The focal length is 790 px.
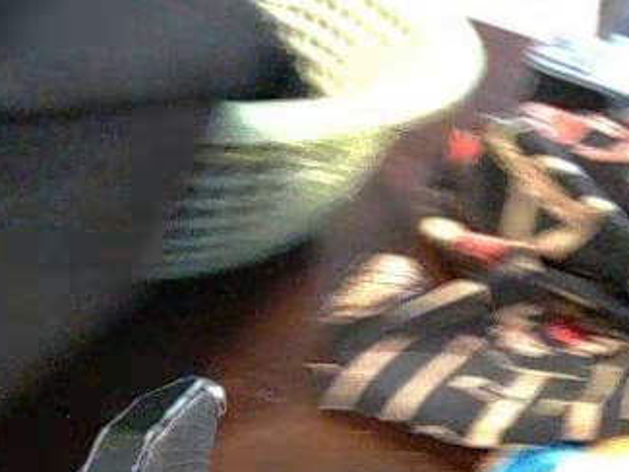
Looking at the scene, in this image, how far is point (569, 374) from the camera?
0.876ft

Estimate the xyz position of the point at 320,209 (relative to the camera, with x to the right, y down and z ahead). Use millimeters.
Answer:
(2, -9, 304)

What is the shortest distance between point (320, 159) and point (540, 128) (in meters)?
0.152

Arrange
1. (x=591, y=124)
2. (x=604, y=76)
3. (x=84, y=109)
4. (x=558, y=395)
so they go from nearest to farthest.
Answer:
(x=84, y=109), (x=558, y=395), (x=591, y=124), (x=604, y=76)

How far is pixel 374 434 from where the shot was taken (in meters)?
0.261

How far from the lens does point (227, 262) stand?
0.960 feet

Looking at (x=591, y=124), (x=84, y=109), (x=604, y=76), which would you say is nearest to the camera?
(x=84, y=109)

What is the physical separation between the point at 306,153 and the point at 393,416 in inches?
3.58

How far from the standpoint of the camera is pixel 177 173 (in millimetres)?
187

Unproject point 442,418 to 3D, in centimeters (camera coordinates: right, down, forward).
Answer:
(4.2, 6.0, 25.3)

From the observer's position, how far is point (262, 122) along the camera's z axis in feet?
0.706

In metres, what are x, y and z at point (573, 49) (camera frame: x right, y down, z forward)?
(0.193, -0.139, 0.589)

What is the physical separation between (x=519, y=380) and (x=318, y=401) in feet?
0.232

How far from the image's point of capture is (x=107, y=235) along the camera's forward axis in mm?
172

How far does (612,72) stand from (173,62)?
474mm

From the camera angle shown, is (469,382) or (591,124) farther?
(591,124)

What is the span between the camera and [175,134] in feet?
0.591

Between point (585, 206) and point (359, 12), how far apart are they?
175mm

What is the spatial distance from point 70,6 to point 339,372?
0.160 m

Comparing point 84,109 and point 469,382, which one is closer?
point 84,109

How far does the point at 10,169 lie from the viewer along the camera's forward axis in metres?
0.152

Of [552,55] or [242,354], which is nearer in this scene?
[242,354]

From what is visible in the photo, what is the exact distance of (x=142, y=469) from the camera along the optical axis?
0.082 meters
